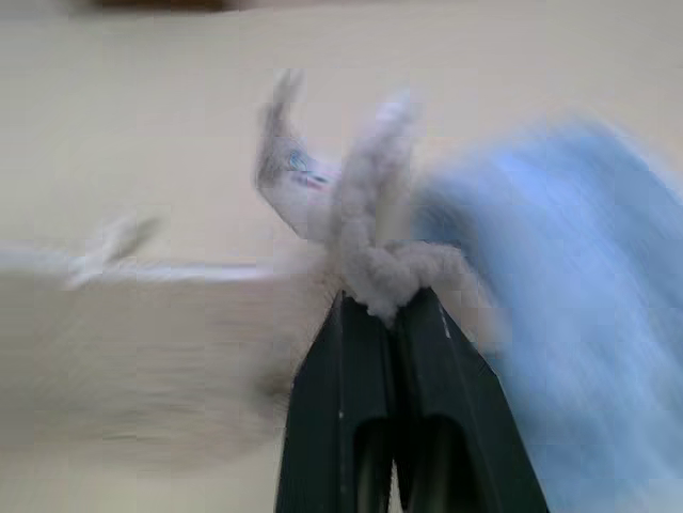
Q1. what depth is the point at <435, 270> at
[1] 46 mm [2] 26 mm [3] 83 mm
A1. 3

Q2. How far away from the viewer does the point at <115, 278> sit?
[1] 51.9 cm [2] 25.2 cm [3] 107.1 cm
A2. 2

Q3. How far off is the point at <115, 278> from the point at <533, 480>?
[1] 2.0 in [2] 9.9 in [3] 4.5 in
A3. 2

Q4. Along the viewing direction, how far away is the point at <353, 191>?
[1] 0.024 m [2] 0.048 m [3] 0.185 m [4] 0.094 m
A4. 4

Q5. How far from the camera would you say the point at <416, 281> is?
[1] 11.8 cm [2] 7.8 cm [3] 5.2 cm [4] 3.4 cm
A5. 2

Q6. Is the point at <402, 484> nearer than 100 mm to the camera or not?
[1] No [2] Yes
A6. 2

